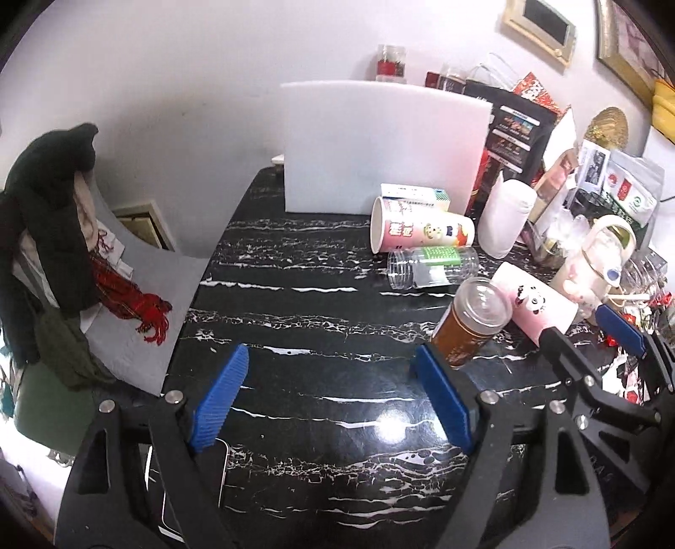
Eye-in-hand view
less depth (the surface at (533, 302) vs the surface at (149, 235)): surface at (533, 302)
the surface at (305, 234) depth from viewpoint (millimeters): 454
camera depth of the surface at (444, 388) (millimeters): 84
